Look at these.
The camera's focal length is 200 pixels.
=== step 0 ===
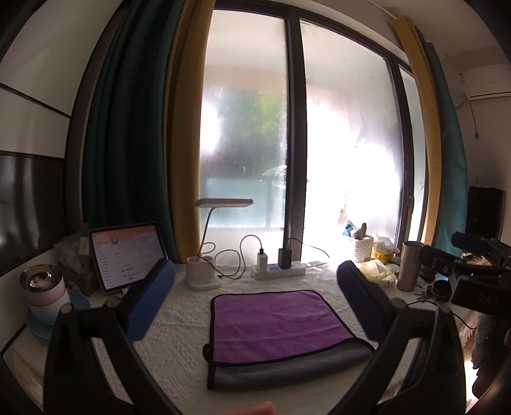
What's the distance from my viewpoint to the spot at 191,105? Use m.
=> 0.548m
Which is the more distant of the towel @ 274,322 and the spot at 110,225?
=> the spot at 110,225
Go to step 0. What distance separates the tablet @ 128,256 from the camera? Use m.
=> 0.474m
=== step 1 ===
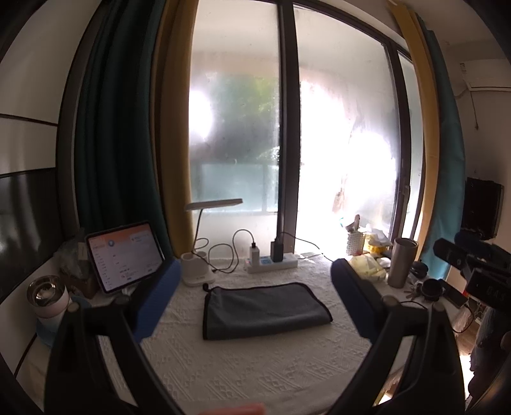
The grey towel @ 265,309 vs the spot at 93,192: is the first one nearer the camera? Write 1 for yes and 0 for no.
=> 1
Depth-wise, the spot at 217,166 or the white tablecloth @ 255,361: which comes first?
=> the white tablecloth @ 255,361
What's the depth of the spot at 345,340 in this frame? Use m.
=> 0.326m
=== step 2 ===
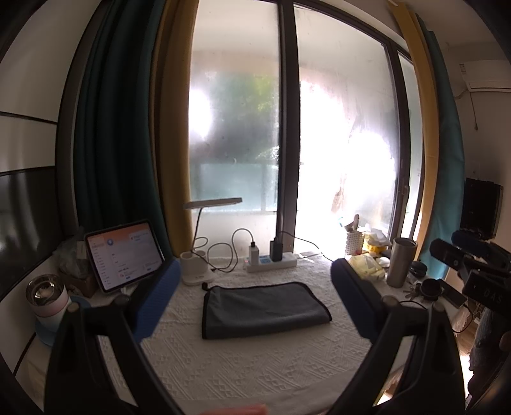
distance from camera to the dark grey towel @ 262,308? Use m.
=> 0.450m
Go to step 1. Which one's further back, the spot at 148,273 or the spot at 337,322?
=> the spot at 148,273
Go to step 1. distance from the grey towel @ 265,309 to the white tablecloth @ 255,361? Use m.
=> 0.158m
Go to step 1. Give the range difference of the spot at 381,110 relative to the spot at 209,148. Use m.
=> 0.119m
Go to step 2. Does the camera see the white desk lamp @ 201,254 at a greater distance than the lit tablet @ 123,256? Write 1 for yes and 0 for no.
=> 1
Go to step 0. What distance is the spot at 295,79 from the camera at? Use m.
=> 0.757m
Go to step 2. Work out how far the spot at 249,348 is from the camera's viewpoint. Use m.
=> 0.326m
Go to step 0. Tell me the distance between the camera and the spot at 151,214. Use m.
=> 0.595m
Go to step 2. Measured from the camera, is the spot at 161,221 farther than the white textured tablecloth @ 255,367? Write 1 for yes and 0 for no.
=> 1
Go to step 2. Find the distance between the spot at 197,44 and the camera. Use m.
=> 0.623m
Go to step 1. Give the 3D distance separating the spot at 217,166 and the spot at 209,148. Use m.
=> 0.080m
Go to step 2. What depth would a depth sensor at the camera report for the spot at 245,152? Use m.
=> 0.792m
